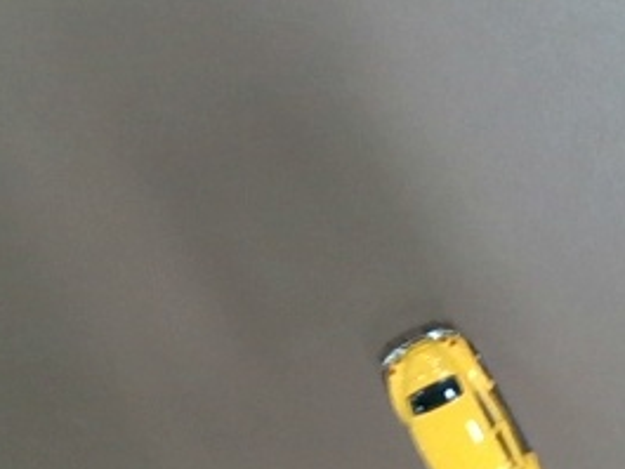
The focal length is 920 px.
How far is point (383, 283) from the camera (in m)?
0.44
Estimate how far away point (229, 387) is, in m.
0.46
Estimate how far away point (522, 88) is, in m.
0.41
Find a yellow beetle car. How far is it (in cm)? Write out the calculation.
Location: (442, 394)
Edge pixels: (421, 456), (509, 410)
Span in pixels = √((509 − 421)² + (456 − 410)²) = 99 px
Actual span ≈ 4.6 cm
Distance from the camera = focal length × actual span ÷ span in pixels = 920 × 4.6 ÷ 99 = 42.7 cm
